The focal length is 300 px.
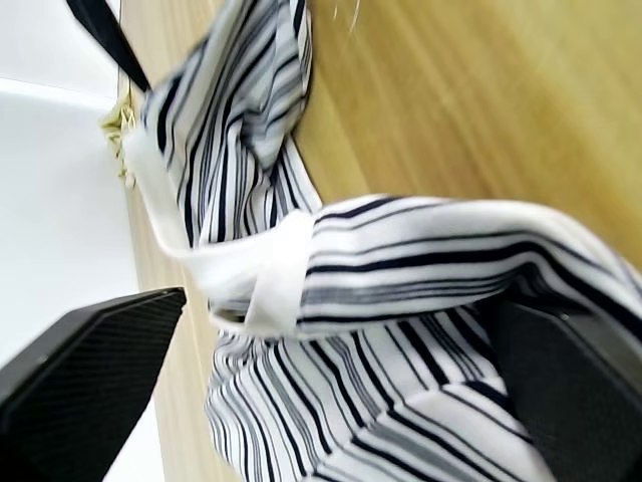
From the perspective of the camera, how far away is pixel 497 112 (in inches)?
3.51

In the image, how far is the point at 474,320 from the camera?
0.078m

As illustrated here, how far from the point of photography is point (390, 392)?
8.9 cm

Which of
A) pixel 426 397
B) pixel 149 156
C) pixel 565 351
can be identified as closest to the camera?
pixel 565 351

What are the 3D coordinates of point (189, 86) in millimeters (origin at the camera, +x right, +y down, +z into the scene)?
(-58, -75, 128)

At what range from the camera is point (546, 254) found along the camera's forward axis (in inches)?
2.36

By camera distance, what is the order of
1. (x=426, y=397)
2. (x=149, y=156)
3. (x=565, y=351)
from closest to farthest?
(x=565, y=351), (x=426, y=397), (x=149, y=156)

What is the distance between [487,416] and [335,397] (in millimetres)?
57

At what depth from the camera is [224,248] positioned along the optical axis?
0.105m

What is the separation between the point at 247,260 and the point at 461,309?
66 millimetres

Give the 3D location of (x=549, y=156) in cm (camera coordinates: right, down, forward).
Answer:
(5.9, -2.9, 8.1)

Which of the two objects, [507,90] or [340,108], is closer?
[507,90]

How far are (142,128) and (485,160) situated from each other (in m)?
0.131

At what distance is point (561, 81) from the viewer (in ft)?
0.252

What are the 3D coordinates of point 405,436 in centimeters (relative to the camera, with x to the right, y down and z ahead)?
(2.4, 5.2, 9.1)

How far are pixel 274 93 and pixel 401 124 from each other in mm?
72

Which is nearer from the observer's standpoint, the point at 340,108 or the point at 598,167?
the point at 598,167

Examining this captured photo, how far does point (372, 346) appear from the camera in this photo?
91 mm

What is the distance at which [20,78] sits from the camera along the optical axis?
767mm

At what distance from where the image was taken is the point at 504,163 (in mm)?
89

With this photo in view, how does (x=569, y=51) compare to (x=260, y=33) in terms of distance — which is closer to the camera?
(x=569, y=51)

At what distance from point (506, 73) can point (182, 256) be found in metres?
0.121

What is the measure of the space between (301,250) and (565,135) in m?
0.075
